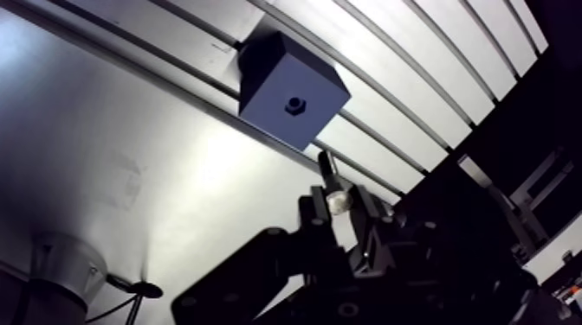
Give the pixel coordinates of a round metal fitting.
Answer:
(64, 267)

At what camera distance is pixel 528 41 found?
1.075 ft

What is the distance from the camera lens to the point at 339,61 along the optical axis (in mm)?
352

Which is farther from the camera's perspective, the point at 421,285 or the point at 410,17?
the point at 410,17

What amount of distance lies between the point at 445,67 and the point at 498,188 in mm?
2038

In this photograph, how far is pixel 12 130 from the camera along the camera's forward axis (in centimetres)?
33.9

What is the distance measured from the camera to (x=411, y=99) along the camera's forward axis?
0.377 m

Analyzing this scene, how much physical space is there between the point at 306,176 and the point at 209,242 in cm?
18.5

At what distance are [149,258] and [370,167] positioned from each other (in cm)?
37.4

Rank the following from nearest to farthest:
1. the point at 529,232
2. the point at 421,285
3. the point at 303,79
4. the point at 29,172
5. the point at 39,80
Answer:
the point at 421,285 < the point at 303,79 < the point at 39,80 < the point at 29,172 < the point at 529,232

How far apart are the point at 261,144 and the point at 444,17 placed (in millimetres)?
263

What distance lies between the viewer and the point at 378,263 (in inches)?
5.14

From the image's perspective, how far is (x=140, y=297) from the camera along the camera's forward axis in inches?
20.73

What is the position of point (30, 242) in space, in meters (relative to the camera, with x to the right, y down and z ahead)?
(-0.450, 0.139, 0.468)

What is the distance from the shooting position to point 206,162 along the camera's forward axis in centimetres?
39.9

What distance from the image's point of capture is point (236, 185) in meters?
0.425

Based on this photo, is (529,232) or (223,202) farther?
(529,232)

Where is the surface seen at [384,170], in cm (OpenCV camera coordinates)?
(14.7, 0.7, 44.3)
